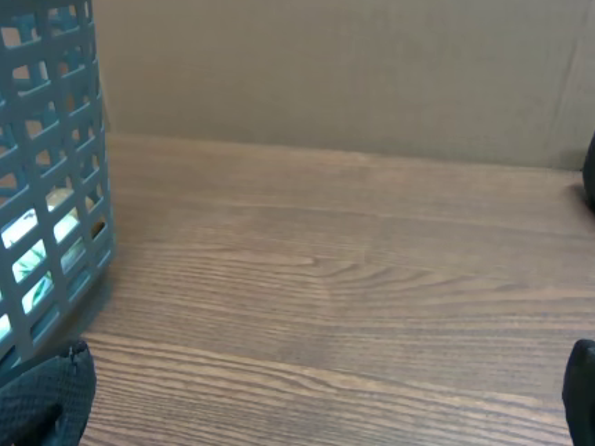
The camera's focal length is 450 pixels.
Operator: Current distance from fingertips to the basket at <3, 116>? Report lengths in centimetres.
Robot: 20.2
